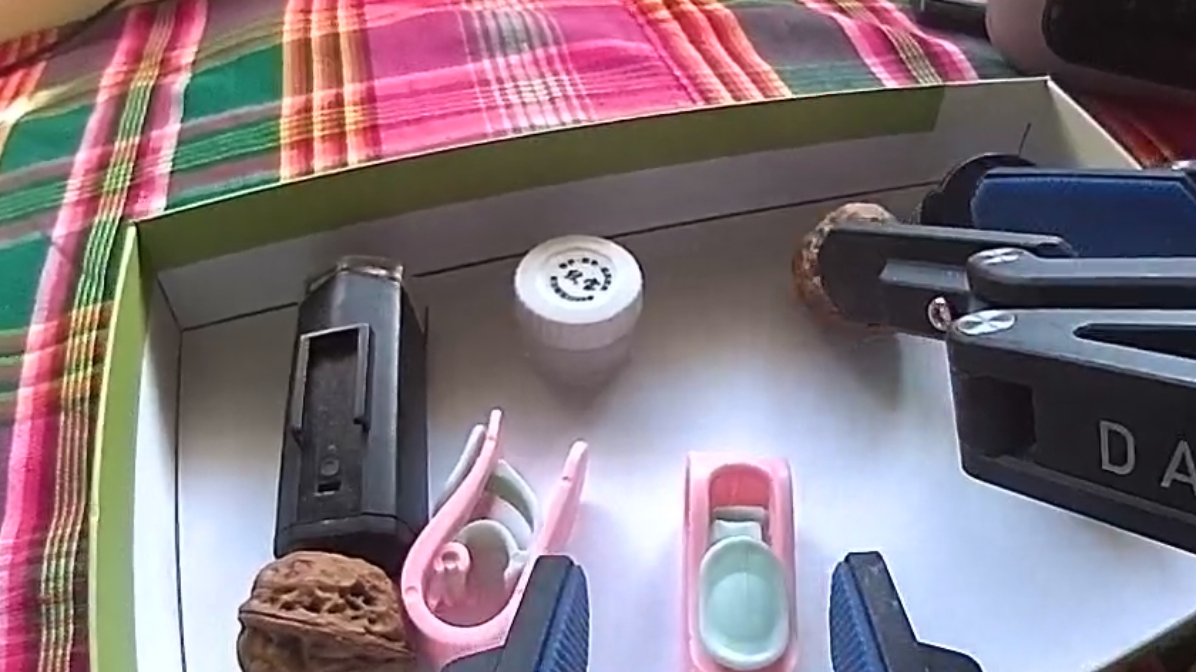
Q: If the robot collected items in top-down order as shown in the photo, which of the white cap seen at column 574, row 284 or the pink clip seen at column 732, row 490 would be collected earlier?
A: the white cap
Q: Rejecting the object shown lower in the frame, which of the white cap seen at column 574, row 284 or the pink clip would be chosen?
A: the white cap
